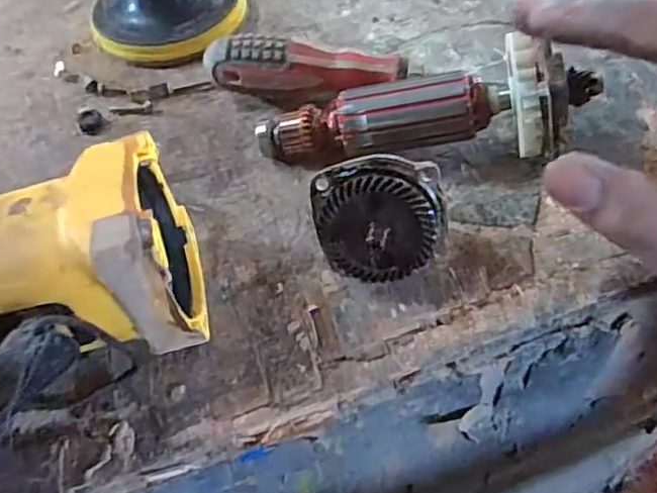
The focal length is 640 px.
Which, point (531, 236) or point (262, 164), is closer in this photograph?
point (531, 236)

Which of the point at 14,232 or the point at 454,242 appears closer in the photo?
the point at 14,232

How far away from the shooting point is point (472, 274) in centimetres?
26.1

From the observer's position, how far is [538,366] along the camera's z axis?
0.276m

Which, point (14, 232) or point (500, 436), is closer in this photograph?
point (14, 232)

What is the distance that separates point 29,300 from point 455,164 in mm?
189

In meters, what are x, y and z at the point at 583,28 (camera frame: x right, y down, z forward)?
(0.081, -0.069, 0.199)

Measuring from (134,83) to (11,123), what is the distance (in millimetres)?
69

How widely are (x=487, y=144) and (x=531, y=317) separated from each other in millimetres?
96

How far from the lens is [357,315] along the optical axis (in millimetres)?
254

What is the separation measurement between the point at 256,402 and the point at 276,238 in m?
0.078

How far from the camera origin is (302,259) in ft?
0.910

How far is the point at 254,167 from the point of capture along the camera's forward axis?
12.32 inches

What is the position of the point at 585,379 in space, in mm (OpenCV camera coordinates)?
(128, 66, 312)

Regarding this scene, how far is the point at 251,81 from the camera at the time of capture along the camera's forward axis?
0.325 m

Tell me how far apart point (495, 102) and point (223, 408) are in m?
0.173

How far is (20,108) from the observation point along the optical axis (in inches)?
14.10

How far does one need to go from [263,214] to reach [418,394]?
0.107 metres

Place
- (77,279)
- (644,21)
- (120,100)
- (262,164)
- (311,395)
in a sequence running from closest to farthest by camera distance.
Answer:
(644,21)
(77,279)
(311,395)
(262,164)
(120,100)

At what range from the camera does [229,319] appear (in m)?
0.260

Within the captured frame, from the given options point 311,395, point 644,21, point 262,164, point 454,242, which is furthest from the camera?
point 262,164

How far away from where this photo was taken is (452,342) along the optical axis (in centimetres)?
24.5

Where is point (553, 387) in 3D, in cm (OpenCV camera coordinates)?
(11.0, 6.9, 30.8)
